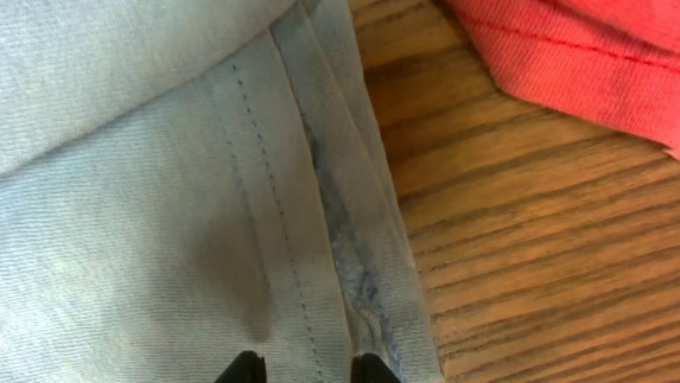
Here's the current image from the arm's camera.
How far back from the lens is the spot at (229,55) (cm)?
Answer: 8.8 centimeters from the camera.
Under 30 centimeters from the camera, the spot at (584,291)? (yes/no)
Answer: yes
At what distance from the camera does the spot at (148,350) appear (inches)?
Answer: About 4.0 inches.
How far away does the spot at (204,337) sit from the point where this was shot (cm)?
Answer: Somewhere near 10.3 centimeters.
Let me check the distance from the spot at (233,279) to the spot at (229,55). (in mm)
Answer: It comes to 48 millimeters.
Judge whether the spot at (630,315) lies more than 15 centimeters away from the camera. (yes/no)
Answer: no
